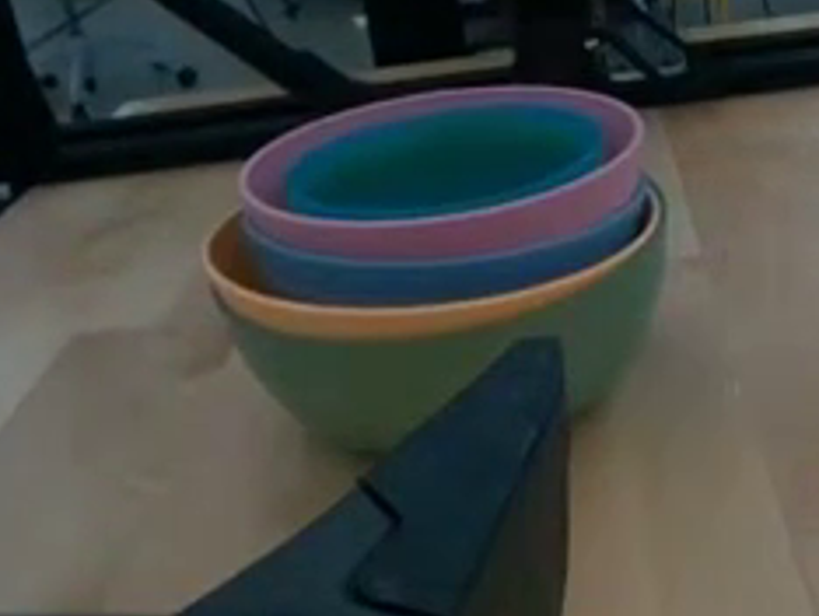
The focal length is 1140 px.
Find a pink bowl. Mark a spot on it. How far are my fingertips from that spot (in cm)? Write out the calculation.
Where the fingertips would meet: pixel (690, 392), depth ≈ 10.9 cm
Pink bowl: pixel (498, 229), depth ≈ 36.2 cm
Ahead = object depth - fingertip depth = 36.2 - 10.9 = 25.3 cm
Right of the fingertips ≈ -3.6 cm
Down from the fingertips ≈ -0.9 cm
Total distance = √(ahead² + right² + down²) = √(25.3² + (-3.6)² + (-0.9)²) = 25.6 cm
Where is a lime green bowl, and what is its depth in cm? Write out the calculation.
Pixel: (369, 386)
Edge pixels: (267, 385), (658, 291)
Size in the image = √((658 - 267)² + (385 - 291)²) = 402 px
Actual size ≈ 13.8 cm
Depth = focal length × actual size / size in the image = 1140 × 13.8 / 402 = 39.1 cm
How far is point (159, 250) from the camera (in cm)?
63.0
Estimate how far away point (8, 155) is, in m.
0.74
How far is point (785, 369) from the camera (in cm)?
43.8
